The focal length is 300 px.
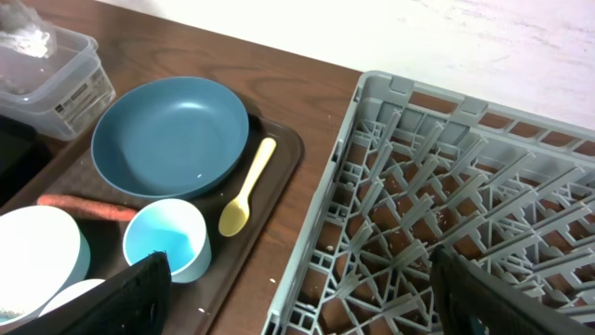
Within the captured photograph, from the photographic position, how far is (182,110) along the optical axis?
0.468 metres

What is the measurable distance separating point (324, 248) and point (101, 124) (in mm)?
335

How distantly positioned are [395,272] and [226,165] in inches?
9.97

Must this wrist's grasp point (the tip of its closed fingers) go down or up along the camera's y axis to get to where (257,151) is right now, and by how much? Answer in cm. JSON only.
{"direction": "up", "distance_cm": 5.6}

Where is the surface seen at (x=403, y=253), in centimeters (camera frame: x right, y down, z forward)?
(12.0, 9.7, 33.4)

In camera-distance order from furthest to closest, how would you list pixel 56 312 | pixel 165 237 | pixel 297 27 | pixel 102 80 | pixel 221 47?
pixel 221 47
pixel 297 27
pixel 102 80
pixel 165 237
pixel 56 312

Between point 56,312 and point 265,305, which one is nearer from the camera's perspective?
point 56,312

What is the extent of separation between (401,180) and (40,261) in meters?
0.444

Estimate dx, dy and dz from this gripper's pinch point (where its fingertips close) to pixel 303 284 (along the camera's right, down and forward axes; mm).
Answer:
(10, 100, 250)

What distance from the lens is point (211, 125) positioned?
1.516 feet

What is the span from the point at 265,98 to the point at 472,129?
31.4 cm

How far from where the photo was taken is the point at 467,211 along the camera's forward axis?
15.43 inches

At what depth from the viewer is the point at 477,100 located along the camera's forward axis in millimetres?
378

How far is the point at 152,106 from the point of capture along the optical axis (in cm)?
45.1

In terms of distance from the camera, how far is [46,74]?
0.452 meters

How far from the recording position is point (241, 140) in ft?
1.342

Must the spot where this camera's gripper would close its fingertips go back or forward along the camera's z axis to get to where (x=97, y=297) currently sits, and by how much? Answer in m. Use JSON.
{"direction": "back", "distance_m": 0.029}

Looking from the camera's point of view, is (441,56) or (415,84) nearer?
(415,84)

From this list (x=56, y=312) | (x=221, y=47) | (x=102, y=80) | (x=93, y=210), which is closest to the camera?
(x=56, y=312)

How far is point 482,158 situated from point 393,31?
234mm

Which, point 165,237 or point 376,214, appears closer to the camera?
point 165,237

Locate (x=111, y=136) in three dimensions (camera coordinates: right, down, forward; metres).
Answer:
(-0.252, -0.041, 0.411)

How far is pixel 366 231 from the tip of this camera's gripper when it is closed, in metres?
0.248

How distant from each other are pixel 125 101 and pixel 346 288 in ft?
1.254

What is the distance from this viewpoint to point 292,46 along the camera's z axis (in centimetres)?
56.0

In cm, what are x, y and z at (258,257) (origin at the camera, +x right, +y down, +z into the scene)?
(-4.3, 11.0, 36.3)

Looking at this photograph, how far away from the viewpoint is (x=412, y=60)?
497 millimetres
